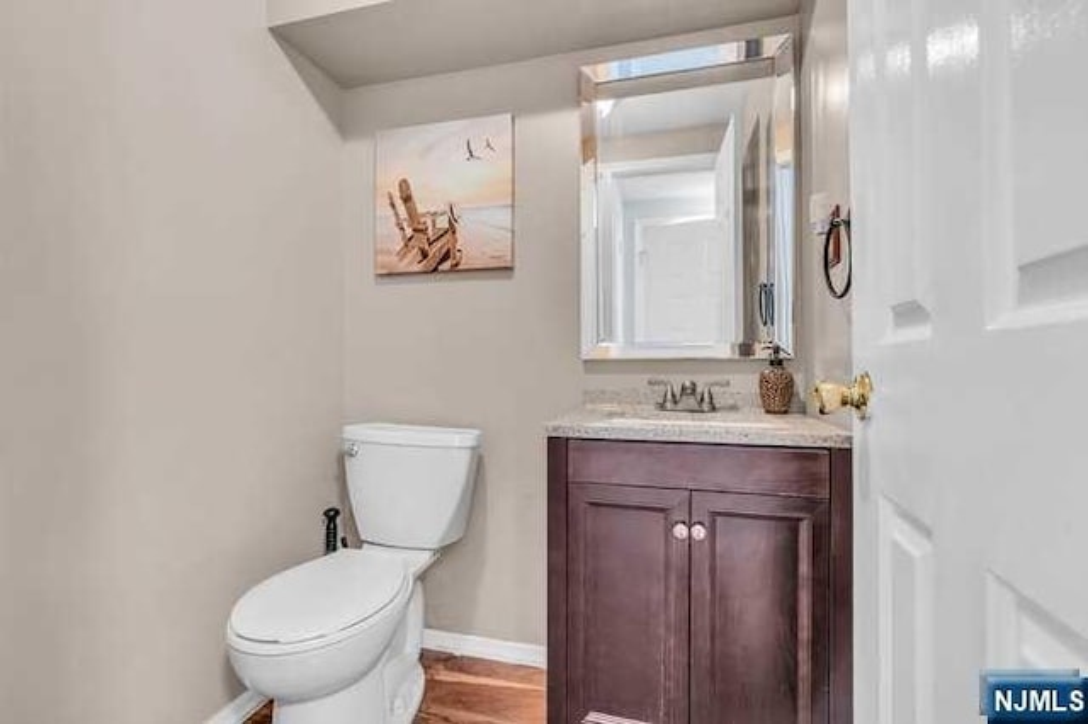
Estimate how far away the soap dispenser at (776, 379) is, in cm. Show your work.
Edges: (776, 343), (775, 414)
Actual size ≈ 20.7 cm
Apparent size = √((776 − 775)² + (414 − 343)²) = 71 px
Focal length ≈ 550 px
Distance = focal length × actual size ÷ apparent size = 550 × 20.7 ÷ 71 = 160.4 cm
